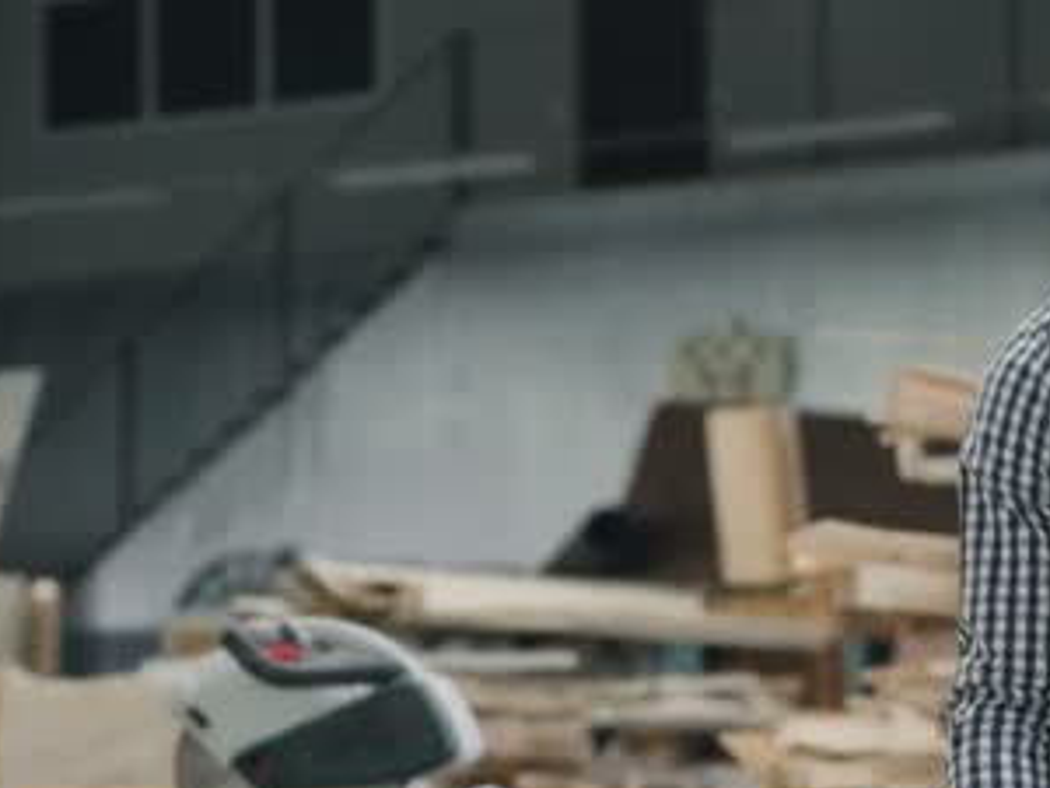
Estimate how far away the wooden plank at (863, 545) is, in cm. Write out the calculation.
Opposite edges: (788, 547), (958, 542)
Actual span ≈ 38.9 cm
Span in pixels = √((958 − 788)² + (547 − 542)²) = 170 px
Focal length ≈ 2940 px
Distance = focal length × actual span / span in pixels = 2940 × 38.9 / 170 = 672.7 cm
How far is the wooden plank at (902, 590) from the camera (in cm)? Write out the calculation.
Opposite edges: (846, 587), (960, 593)
Actual span ≈ 25.8 cm
Span in pixels = √((960 − 846)² + (593 − 587)²) = 114 px
Distance = focal length × actual span / span in pixels = 2940 × 25.8 / 114 = 665.4 cm
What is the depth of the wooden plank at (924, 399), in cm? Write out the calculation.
Opposite edges: (883, 403), (975, 403)
Actual span ≈ 21.5 cm
Span in pixels = 975 − 883 = 92 px
Distance = focal length × actual span / span in pixels = 2940 × 21.5 / 92 = 687.1 cm
